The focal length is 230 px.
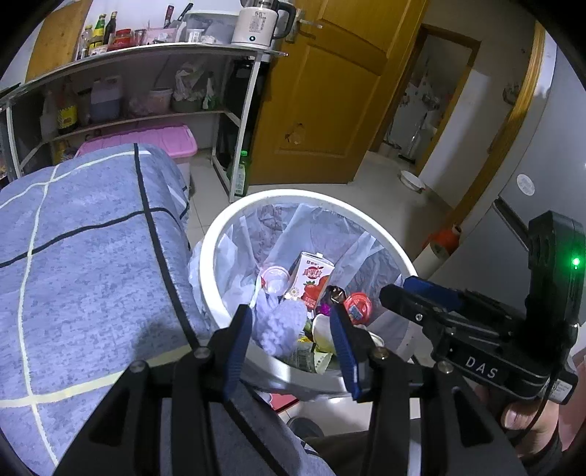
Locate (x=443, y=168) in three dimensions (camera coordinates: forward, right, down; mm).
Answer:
(1814, 1578, -848)

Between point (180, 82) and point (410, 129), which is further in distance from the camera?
point (410, 129)

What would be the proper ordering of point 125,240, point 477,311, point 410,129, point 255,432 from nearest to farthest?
point 255,432 < point 477,311 < point 125,240 < point 410,129

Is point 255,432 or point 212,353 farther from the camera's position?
point 255,432

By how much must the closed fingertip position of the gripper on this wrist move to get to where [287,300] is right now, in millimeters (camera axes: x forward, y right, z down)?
(128, -3, 23)

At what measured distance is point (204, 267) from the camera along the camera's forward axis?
6.87 inches

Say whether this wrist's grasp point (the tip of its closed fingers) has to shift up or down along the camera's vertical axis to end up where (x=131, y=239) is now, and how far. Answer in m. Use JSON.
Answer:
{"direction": "up", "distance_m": 0.046}

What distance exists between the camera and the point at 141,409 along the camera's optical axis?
44 millimetres

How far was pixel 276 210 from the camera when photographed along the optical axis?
0.286 m

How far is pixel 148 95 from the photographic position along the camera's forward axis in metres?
0.671

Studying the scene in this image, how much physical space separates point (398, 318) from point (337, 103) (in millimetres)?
1182

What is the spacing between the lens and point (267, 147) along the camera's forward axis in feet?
3.427

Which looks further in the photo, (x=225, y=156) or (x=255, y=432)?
(x=225, y=156)

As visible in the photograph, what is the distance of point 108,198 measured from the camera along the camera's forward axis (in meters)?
0.193

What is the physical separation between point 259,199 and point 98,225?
0.187 m

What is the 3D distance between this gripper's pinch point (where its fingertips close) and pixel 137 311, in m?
0.110

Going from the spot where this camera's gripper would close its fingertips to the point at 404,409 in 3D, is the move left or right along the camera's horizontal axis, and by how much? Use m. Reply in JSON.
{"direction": "right", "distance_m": 0.033}

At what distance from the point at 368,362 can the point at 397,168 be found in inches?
112.24

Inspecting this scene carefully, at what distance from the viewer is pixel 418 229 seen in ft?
4.749

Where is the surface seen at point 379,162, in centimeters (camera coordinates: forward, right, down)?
(224.6, 99.8, -99.2)

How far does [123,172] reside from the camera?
0.748 feet

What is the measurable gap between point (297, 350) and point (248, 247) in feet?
0.498

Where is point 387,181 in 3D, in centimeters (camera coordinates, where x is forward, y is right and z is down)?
(188.9, 90.8, -64.7)

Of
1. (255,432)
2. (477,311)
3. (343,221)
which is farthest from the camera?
(343,221)

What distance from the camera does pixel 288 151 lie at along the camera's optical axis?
44.12 inches

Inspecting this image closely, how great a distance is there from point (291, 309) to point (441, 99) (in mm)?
3959

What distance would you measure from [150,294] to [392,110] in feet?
9.819
